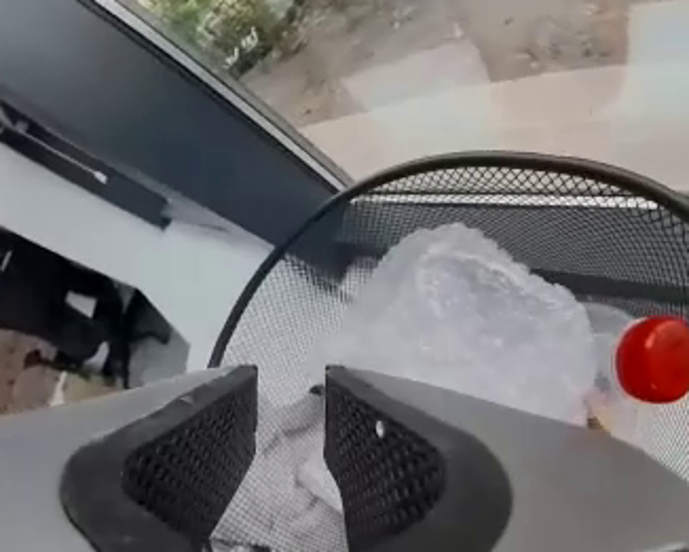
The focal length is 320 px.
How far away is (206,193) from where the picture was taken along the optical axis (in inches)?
11.82

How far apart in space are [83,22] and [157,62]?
0.268ft

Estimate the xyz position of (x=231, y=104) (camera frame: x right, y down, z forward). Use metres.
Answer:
(-0.119, -0.184, 0.296)

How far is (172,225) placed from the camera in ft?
3.267

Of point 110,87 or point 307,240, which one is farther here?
point 307,240

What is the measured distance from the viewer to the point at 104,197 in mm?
854

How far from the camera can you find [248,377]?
0.104m

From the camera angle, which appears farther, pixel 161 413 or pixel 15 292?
pixel 15 292

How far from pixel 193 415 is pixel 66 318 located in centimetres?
147.7

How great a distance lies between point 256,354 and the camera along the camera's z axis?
511 millimetres

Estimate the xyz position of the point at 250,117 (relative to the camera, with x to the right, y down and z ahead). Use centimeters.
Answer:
(-10.2, -17.6, 31.5)

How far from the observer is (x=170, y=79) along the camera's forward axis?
0.793 ft

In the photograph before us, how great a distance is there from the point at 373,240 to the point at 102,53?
0.381m

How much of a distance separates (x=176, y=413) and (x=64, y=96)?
0.937ft

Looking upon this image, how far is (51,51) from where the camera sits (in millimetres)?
155

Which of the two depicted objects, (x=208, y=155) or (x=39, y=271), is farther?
(x=39, y=271)

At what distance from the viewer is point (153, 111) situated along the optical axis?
0.239m
